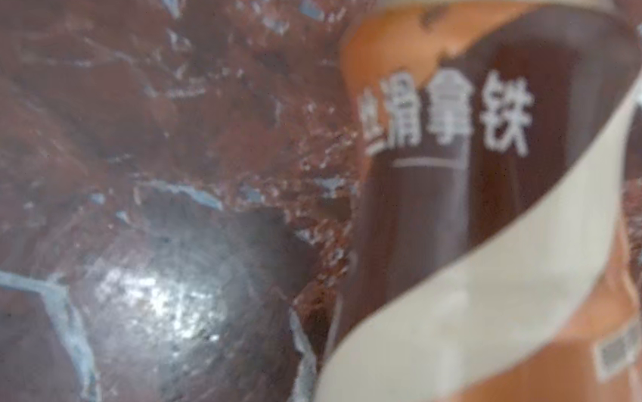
**is the surface at (x=198, y=236) further away than 0.3 m from cam**
no

**Depth reading at the surface at (x=46, y=121)? [metres]**
about 0.120 m

**distance camera the surface at (x=177, y=16)
[metres]**
about 0.116 m

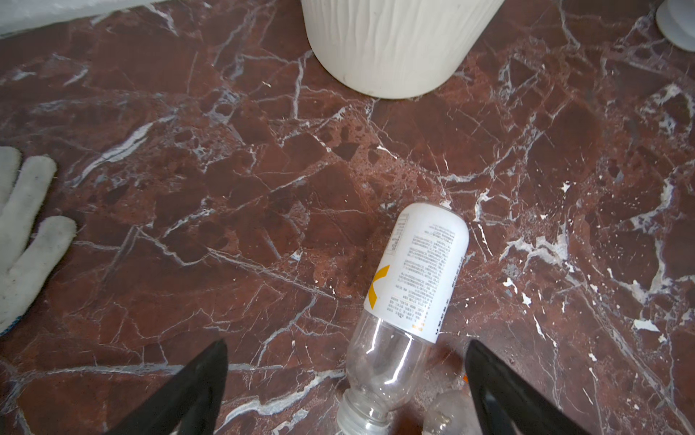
**is the surface at (x=367, y=220) further away than 0.18 m from cam**
yes

**Depth reading at the surface at (x=146, y=201)? [metres]**
about 0.260 m

**distance camera the surface at (x=499, y=121)
[metres]**
about 0.311 m

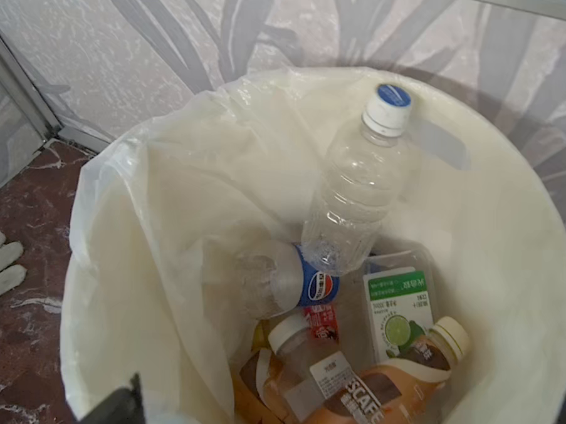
**is the surface at (x=16, y=129) further away than 0.3 m from cam**
yes

**Depth reading at the surface at (x=360, y=303)? [metres]**
about 0.398 m

**distance camera the surface at (x=135, y=385)
[metres]**
about 0.227 m

